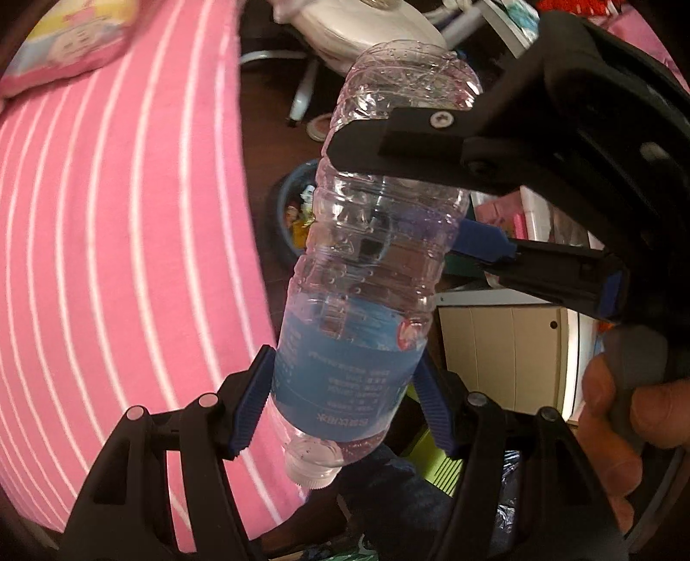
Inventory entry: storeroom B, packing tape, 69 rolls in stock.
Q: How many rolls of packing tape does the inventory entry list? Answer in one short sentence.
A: The entry lists 69 rolls of packing tape.
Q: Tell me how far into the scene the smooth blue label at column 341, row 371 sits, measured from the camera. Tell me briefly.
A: It's about 9.1 centimetres away.
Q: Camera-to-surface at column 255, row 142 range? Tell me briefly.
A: I'd estimate 74.5 centimetres.
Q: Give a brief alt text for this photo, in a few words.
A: Gripper holding a plastic bottle beside a pink striped bed
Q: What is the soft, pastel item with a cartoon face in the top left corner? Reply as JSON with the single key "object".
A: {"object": "pillow"}
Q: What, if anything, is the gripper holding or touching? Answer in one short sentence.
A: The gripper is holding a clear plastic bottle.
